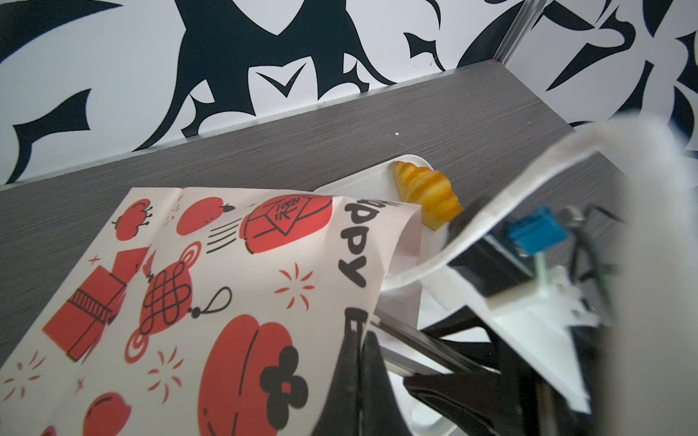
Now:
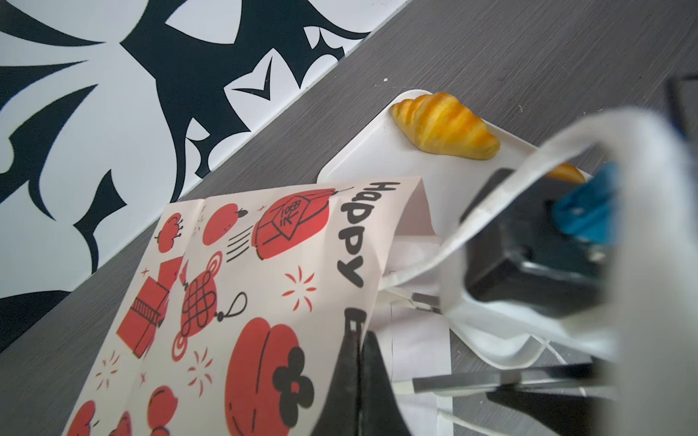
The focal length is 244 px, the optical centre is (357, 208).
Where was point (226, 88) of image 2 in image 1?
[251, 69]
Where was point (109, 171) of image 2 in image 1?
[87, 90]
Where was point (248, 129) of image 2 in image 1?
[254, 113]
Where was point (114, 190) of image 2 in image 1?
[82, 111]
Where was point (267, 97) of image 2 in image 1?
[285, 94]
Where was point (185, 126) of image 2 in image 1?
[194, 84]
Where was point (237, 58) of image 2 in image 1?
[274, 49]
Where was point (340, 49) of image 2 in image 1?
[366, 85]
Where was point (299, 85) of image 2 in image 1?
[318, 97]
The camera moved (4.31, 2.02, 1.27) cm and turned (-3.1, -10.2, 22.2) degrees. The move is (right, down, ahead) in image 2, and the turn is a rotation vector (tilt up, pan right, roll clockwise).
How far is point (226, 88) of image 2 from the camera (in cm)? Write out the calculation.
Same point in image 1: (251, 69)
Lens distortion: small, but non-square pixels can throw off triangulation
Depth by eye ≈ 39.0 cm
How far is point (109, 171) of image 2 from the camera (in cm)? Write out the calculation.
Same point in image 1: (87, 90)
Lens distortion: small, but non-square pixels can throw off triangulation
Depth by eye ≈ 34.7 cm
